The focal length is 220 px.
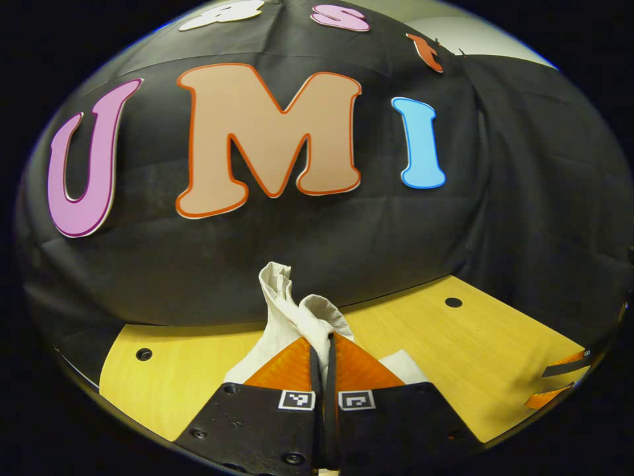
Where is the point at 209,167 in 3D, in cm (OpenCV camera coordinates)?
(-16.4, -12.2, 27.7)

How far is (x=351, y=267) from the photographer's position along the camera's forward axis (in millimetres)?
446

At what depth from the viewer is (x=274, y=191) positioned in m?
0.342

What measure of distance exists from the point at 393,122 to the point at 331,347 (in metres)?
0.496

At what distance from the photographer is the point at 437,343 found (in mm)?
338

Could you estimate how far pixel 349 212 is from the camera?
413 mm

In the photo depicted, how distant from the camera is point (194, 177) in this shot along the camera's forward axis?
0.271m

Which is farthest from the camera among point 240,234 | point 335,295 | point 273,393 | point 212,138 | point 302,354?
point 335,295

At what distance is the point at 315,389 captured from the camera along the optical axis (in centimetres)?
6.8

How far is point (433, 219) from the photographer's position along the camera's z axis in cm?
49.2

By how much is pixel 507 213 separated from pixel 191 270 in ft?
3.473

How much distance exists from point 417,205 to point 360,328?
1.149 ft

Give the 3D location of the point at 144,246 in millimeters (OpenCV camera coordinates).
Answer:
(-304, 16, 281)

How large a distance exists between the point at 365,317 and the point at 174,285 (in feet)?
1.380

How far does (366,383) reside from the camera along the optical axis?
0.231 feet

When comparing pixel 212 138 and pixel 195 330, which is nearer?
pixel 212 138

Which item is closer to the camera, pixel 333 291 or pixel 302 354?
pixel 302 354

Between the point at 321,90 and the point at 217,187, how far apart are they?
274mm

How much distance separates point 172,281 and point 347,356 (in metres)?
0.371

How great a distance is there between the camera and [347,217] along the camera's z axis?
415 millimetres

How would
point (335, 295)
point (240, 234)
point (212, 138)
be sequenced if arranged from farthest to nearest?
point (335, 295), point (240, 234), point (212, 138)

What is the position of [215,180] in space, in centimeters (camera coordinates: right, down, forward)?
(-15.7, -10.0, 28.9)

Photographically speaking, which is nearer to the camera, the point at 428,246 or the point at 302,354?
the point at 302,354
